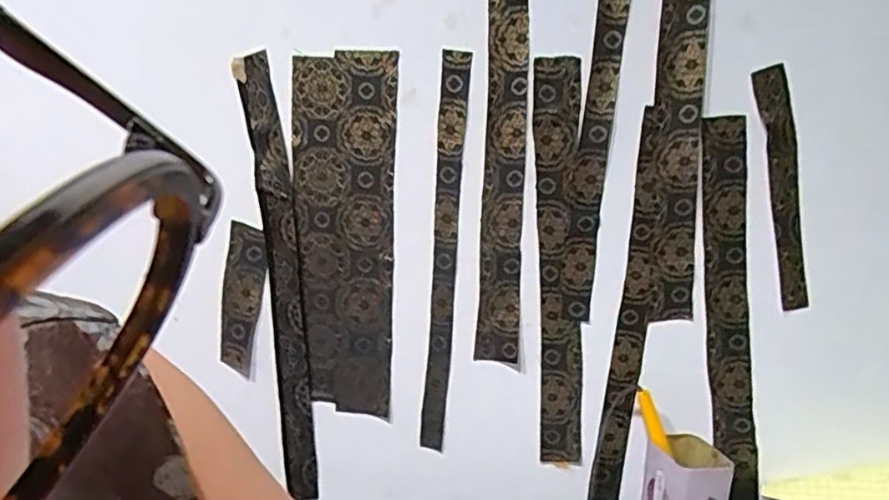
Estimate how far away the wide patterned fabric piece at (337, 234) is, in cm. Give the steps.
Edge pixels: (347, 50), (347, 413)
True size ≈ 40.7 cm
Size in the image = 413 − 50 = 363 px
Focal length ≈ 650 px
Distance from the camera = focal length × true size / size in the image = 650 × 40.7 / 363 = 72.9 cm
